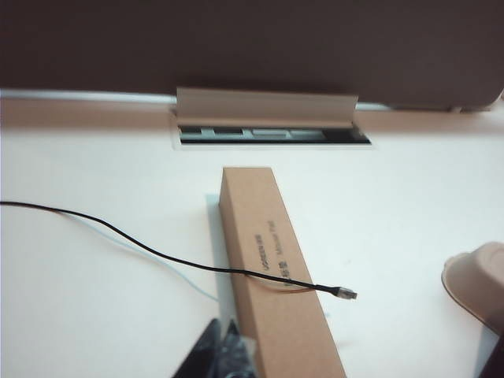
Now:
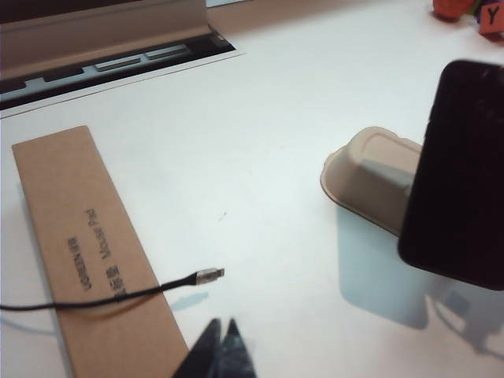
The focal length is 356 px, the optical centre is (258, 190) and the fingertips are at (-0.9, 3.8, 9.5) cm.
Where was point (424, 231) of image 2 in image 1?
out of view
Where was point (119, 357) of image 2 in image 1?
[284, 319]
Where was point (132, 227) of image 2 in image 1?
[297, 242]
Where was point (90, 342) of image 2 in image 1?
[265, 303]
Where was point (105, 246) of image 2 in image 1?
[279, 247]
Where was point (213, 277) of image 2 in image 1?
[349, 296]
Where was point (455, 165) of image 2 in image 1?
out of view
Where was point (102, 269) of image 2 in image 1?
[276, 261]
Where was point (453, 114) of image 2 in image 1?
out of view
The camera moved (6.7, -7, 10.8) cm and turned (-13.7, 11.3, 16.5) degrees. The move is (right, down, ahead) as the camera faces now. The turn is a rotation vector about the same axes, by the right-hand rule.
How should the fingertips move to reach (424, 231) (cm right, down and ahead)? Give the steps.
Match in image 1: out of view, so can't triangulate
Depth by eye ≈ 26.8 cm
Right of the camera = (x - centre x) · depth / focal length = (424 - 258) · 26.8 / 356 = 12.5 cm
Down from the camera = (y - centre y) · depth / focal length = (231 - 190) · 26.8 / 356 = 3.1 cm
From the fingertips = (right, down, depth) - fingertips = (12.5, 3.1, 26.8) - (-0.9, 3.8, 9.5) = (13.4, -0.7, 17.3) cm
Between the fingers? no
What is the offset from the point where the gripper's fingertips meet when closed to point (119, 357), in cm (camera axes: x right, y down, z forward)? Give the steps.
Match in image 1: (284, 319)
Lens distortion: small
With the camera's turn undone = (284, 319) rotated by (13.7, -11.3, -16.5) degrees = (237, 227)
Parallax in y = 227 - 357 = -130 px
Pixels from centre = 227 - 190 = 37 px
Depth = (focal length · move down - pixels from centre · move ahead) / parallax = (356 · (-7) - 37 · 10.8) / (-130) = (-2492 - 399.6) / (-130) = -2891.6 / (-130) = 22.2 cm
Right of the camera = (x - centre x) · depth / focal length = (119 - 258) · 22.2 / 356 = -8.7 cm
Down from the camera = (y - centre y) · depth / focal length = (357 - 190) · 22.2 / 356 = 10.4 cm
From the fingertips = (right, down, depth) - fingertips = (-8.7, 10.4, 22.2) - (-0.9, 3.8, 9.5) = (-7.8, 6.6, 12.7) cm
Between the fingers? no
